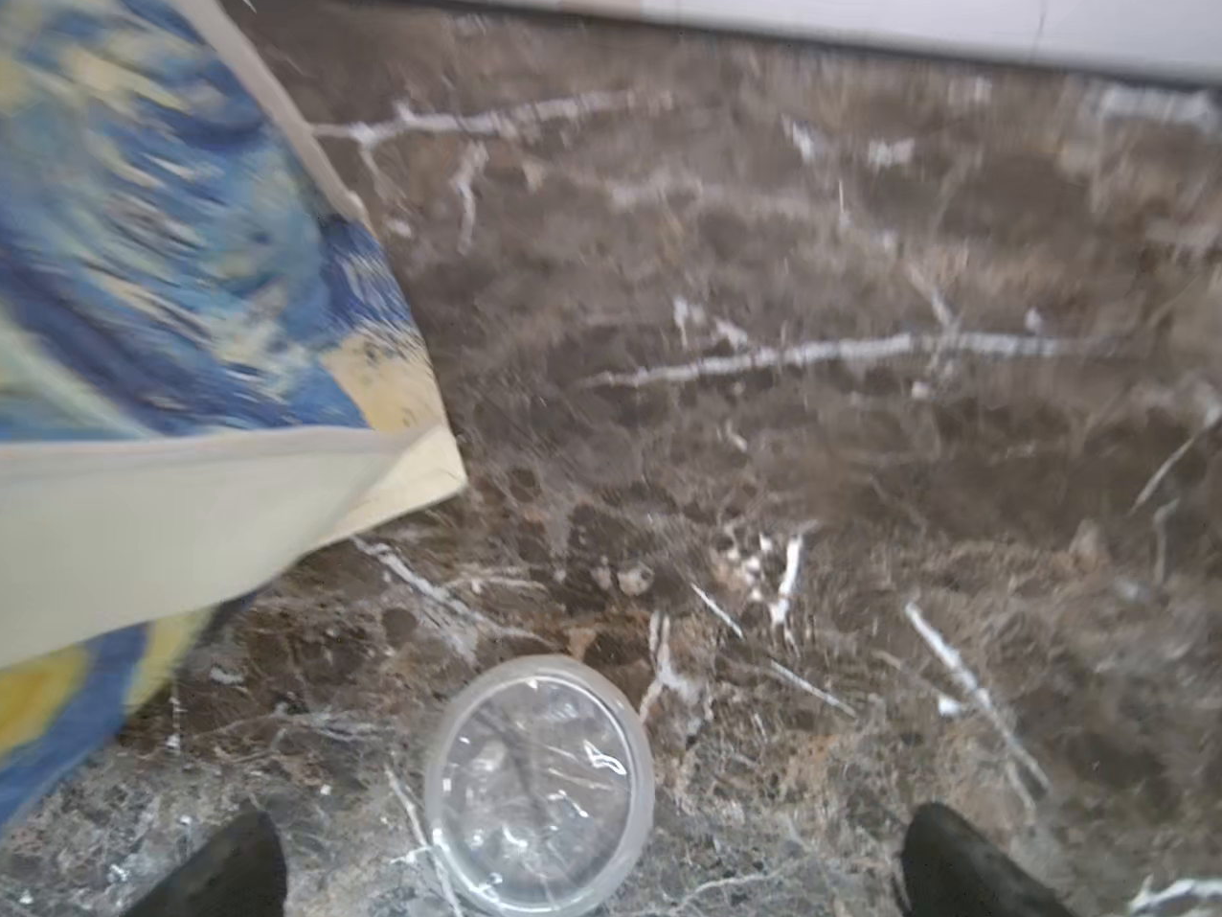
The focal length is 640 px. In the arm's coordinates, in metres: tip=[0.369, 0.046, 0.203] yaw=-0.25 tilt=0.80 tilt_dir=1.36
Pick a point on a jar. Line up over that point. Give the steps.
Jar: pixel (538, 792)
Where the gripper would land: (606, 776)
Gap right in the picture ~ -0.023 m
Gap up in the picture ~ -0.005 m
Picture right, in the arm's axes = (cos(yaw), sin(yaw)) = (cos(-0.25), sin(-0.25)) = (0.969, -0.247)
Picture up, in the arm's axes = (-sin(yaw), cos(yaw)) = (0.247, 0.969)
Move = gap right * picture right + gap up * picture up = -0.023 * (0.969, -0.247) + (-0.005) * (0.247, 0.969) = (-0.024, 0.001) m
Goal = tip + move = (0.369, 0.046) + (-0.024, 0.001) = (0.345, 0.047) m
Distance to move = sqrt((-0.024)**2 + 0.001**2) = 0.024 m
Lined up before moving (within 0.02 m)? 0.024 >= 0.02, so no
